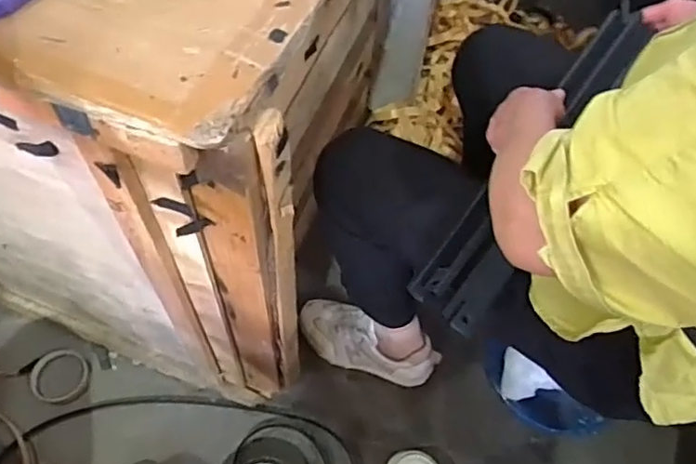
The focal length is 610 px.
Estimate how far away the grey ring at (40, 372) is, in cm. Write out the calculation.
Edge pixels: (28, 376), (90, 376)
Real size ≈ 9.3 cm
Apparent size = 90 - 28 = 62 px
Depth = focal length · real size / apparent size = 610 · 9.3 / 62 = 91.5 cm
